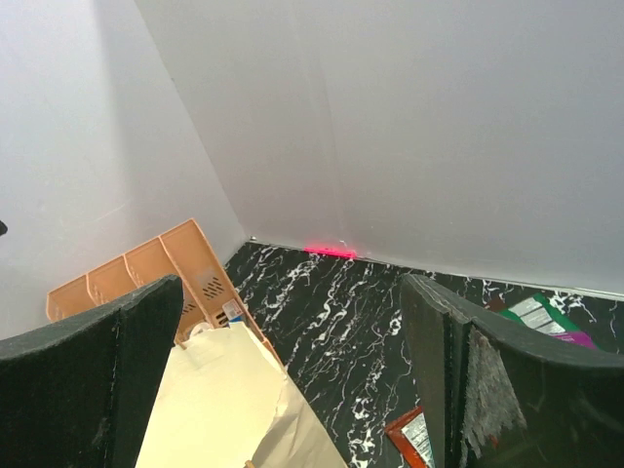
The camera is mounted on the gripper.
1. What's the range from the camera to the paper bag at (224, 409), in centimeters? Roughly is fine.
43 cm
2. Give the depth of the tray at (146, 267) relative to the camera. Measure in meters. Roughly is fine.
0.83 m
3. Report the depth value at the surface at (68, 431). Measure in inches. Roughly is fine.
3 in
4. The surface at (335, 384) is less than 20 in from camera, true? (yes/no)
no
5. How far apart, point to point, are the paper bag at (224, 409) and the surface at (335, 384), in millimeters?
355 mm
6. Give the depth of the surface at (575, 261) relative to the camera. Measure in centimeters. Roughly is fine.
74 cm
